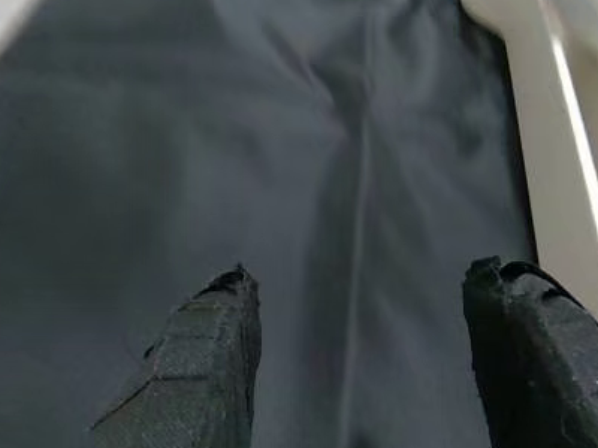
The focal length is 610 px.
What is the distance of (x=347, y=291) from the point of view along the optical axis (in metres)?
0.196

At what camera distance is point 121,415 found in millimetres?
66

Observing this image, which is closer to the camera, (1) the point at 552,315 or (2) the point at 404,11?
(1) the point at 552,315

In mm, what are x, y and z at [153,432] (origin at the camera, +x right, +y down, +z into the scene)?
(-15, 22, 64)

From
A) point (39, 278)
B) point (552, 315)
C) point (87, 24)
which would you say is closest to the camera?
point (552, 315)

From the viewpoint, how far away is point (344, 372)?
177mm

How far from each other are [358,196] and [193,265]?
66 millimetres

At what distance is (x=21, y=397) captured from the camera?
0.547 ft

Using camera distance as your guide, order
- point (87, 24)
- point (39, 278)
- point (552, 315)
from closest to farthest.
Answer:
point (552, 315) → point (39, 278) → point (87, 24)

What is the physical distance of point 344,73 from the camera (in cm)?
27.1

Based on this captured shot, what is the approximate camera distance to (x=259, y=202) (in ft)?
0.718

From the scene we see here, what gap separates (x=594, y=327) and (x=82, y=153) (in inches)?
7.83

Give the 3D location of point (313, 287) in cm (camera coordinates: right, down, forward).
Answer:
(0.5, 2.1, 19.6)

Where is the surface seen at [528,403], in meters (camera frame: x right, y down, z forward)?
(0.028, 0.022, 0.073)

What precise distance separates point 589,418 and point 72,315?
6.19 inches

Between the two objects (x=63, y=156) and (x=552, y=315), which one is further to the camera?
(x=63, y=156)

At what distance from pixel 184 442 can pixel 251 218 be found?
6.06 inches

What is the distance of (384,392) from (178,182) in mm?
106

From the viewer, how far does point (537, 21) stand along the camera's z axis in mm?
257

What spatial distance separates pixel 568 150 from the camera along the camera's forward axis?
0.197 meters

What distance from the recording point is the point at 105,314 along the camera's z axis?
0.186m

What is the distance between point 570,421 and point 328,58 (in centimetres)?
23.4

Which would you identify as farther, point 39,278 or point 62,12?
point 62,12
